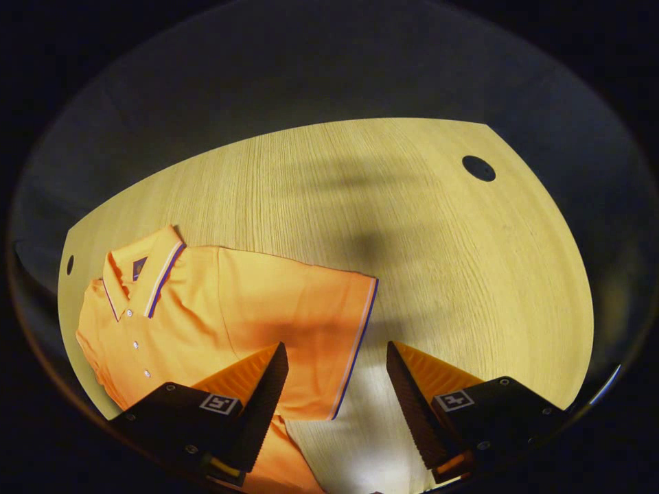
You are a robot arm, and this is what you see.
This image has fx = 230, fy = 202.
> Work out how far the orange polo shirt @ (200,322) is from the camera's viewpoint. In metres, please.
approximately 0.167 metres
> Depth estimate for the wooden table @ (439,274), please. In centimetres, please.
approximately 17.1 centimetres
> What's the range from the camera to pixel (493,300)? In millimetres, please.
approximately 154 millimetres
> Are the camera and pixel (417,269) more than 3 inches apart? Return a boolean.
true
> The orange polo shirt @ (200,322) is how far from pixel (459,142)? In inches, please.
approximately 16.0 inches
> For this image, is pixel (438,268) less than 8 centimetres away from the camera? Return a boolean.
false
